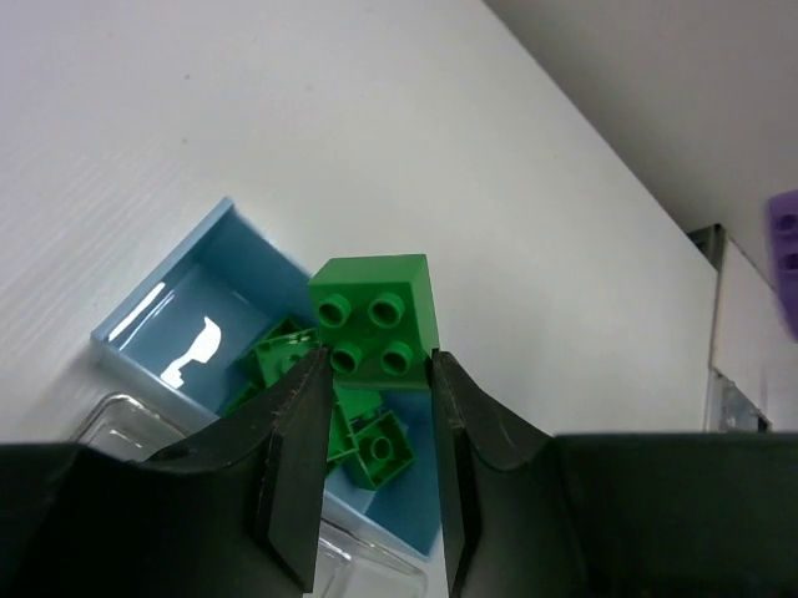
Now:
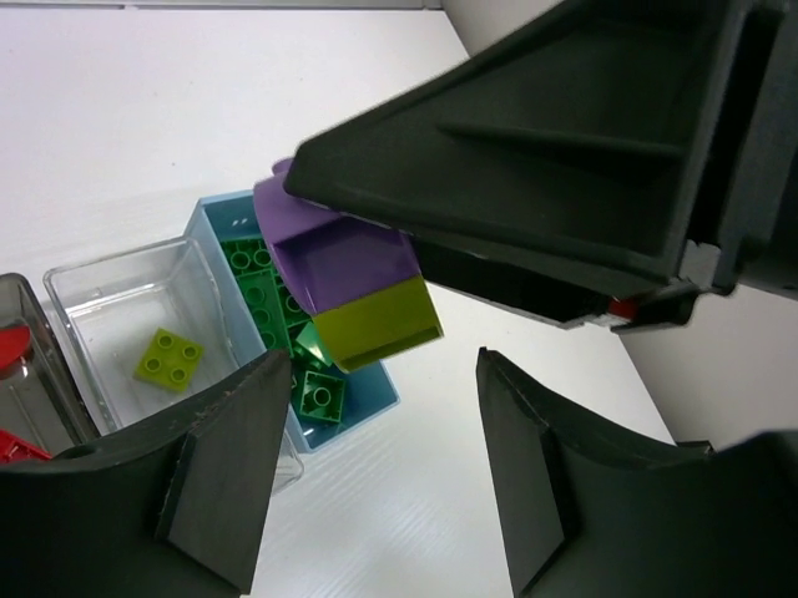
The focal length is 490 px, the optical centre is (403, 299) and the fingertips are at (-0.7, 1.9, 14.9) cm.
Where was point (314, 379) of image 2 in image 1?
[368, 430]
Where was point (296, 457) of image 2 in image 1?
[413, 571]
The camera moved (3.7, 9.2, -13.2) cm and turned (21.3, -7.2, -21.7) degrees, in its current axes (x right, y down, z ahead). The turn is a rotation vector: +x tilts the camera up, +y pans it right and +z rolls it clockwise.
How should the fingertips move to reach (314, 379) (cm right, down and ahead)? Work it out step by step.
Same point in image 1: (368, 430)
Lens distortion: small
With the camera's turn undone = (368, 430) rotated by (-21.3, 7.2, 21.7) degrees = (335, 635)
Shift in y = 635 - 379 = 256 px
Pixels from centre = 635 - 299 = 336 px
Depth = (focal length * move down - pixels from centre * move ahead) / shift = (490 * 9.2 - 336 * (-13.2)) / 256 = (4508 - (-4435.2)) / 256 = 8943.2 / 256 = 34.9 cm
Right of the camera = (x - centre x) * depth / focal length = (314 - 403) * 34.9 / 490 = -6.3 cm
Down from the camera = (y - centre y) * depth / focal length = (379 - 299) * 34.9 / 490 = 5.7 cm
Offset = (right, down, depth) - fingertips = (-6.3, 5.7, 34.9) - (-0.7, 1.9, 14.9) = (-5.6, 3.8, 20.0) cm
Between the fingers? no
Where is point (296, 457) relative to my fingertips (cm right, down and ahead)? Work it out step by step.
Same point in image 1: (413, 571)
Lens distortion: small
With the camera's turn undone = (413, 571) rotated by (-21.3, 7.2, 21.7) degrees = (308, 872)
Shift in y = 872 - 457 = 415 px
Pixels from centre = 872 - 299 = 573 px
Depth = (focal length * move down - pixels from centre * move ahead) / shift = (490 * 9.2 - 573 * (-13.2)) / 415 = (4508 - (-7563.6)) / 415 = 12071.6 / 415 = 29.1 cm
Right of the camera = (x - centre x) * depth / focal length = (296 - 403) * 29.1 / 490 = -6.4 cm
Down from the camera = (y - centre y) * depth / focal length = (457 - 299) * 29.1 / 490 = 9.4 cm
Offset = (right, down, depth) - fingertips = (-6.4, 9.4, 29.1) - (-0.7, 1.9, 14.9) = (-5.7, 7.5, 14.2) cm
Between the fingers? no
